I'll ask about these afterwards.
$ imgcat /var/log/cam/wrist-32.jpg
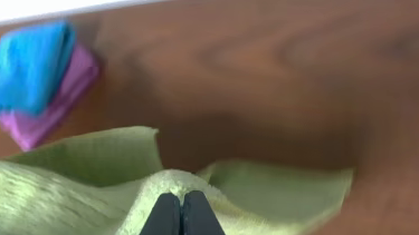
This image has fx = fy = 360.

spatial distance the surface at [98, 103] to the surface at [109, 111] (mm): 25
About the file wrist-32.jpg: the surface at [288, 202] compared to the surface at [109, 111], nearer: surface at [288, 202]
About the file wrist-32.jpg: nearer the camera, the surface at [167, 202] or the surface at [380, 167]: surface at [167, 202]
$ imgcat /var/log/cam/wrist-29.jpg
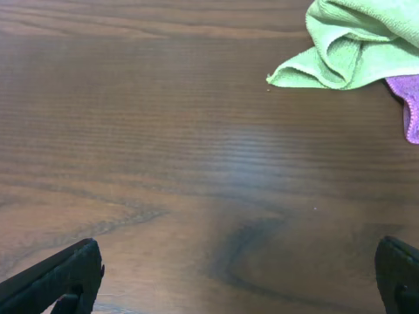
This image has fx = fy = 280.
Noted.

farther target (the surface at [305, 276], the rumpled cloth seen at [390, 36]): rumpled cloth seen at [390, 36]
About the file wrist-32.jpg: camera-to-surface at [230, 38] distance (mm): 437
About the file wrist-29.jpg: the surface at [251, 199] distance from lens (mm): 195
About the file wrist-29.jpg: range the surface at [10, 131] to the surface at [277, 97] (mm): 223
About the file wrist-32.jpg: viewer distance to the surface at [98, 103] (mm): 480
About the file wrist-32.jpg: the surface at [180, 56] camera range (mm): 458
